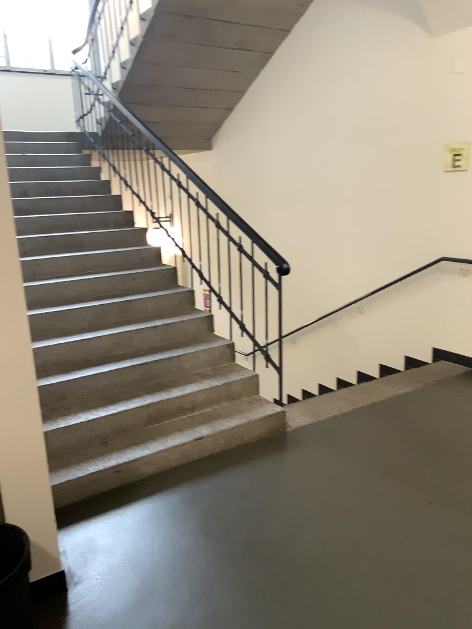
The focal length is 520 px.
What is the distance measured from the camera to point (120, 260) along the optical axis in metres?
4.40

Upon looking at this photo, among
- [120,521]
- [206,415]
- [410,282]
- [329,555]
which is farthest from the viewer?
[410,282]

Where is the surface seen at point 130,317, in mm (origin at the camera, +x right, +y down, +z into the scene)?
(-764, 69, 3812)

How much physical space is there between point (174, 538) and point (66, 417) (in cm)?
104

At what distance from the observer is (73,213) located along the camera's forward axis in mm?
4766

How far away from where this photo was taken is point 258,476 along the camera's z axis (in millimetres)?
2785

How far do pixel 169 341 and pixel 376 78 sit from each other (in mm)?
3007

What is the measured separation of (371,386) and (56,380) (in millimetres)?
2287

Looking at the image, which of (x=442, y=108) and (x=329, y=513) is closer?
(x=329, y=513)

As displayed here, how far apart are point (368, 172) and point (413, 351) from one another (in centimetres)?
168

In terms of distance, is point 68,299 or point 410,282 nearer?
point 68,299

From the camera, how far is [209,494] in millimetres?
2635

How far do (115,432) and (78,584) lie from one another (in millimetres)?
1007

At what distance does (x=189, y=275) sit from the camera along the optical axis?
4.32m

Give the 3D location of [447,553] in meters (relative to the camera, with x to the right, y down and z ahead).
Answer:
(0.89, 1.02, 2.18)

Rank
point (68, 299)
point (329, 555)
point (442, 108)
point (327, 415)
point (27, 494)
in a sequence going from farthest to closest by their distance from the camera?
point (442, 108), point (68, 299), point (327, 415), point (329, 555), point (27, 494)

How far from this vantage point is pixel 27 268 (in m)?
3.99

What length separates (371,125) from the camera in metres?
4.73

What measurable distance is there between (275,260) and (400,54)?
2.51m

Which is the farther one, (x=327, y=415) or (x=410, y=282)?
(x=410, y=282)

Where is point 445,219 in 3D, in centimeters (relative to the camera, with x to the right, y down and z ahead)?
(171, -72, 425)

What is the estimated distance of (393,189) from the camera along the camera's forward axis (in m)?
4.61

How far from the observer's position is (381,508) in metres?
2.48
